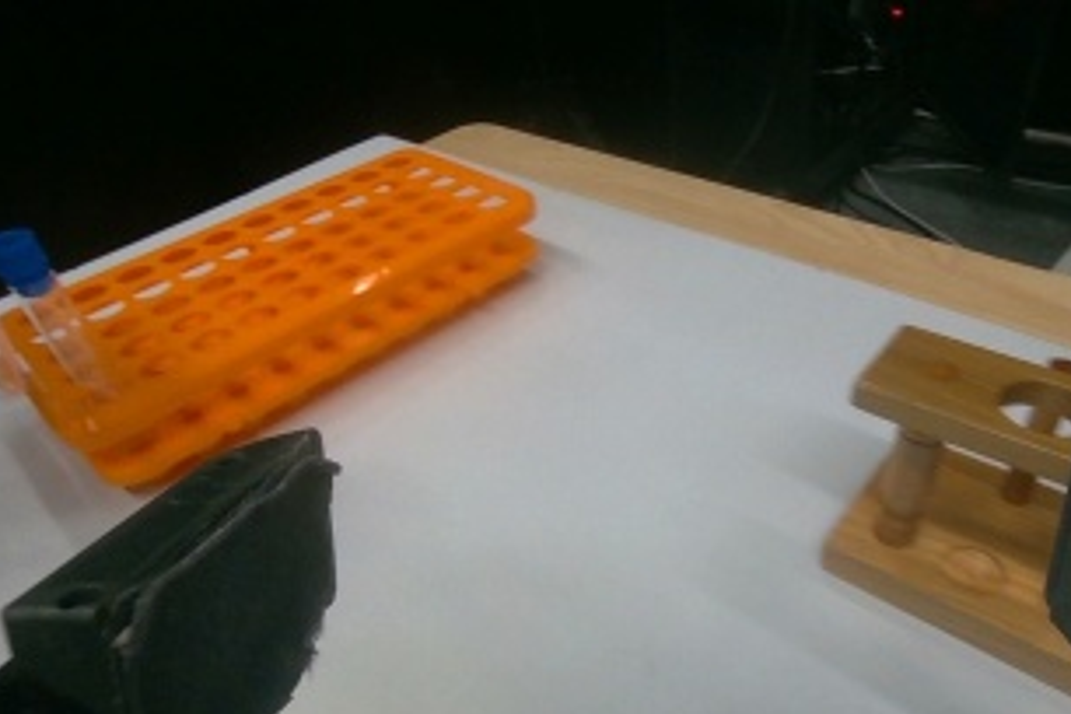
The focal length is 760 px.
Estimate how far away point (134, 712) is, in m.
0.06
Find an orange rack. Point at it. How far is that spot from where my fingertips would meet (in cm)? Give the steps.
Where the fingertips would meet: pixel (671, 463), depth ≈ 11.2 cm
Orange rack: pixel (239, 316), depth ≈ 33.7 cm
Ahead = object depth − fingertip depth = 33.7 − 11.2 = 22.5 cm
Right of the fingertips ≈ -17.4 cm
Down from the fingertips ≈ -5.2 cm
Total distance = √(ahead² + right² + down²) = √(22.5² + (-17.4)² + (-5.2)²) = 28.9 cm
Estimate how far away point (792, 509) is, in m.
0.29
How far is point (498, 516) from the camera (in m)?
0.30
